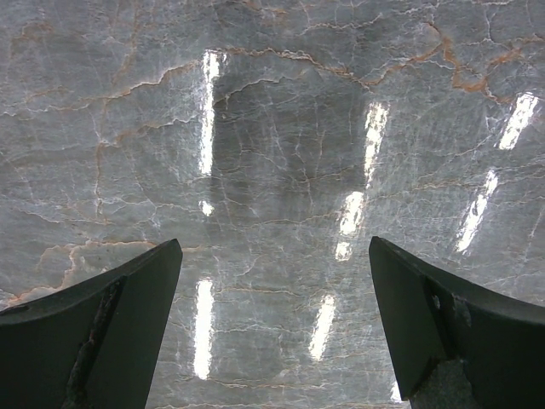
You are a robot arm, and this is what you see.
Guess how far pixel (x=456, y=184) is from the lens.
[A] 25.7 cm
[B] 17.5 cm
B
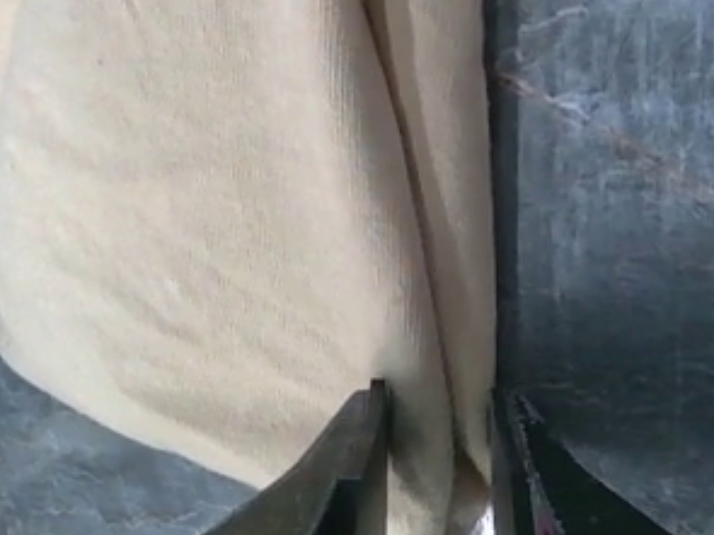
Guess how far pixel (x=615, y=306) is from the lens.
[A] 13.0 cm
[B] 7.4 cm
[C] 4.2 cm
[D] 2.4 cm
A
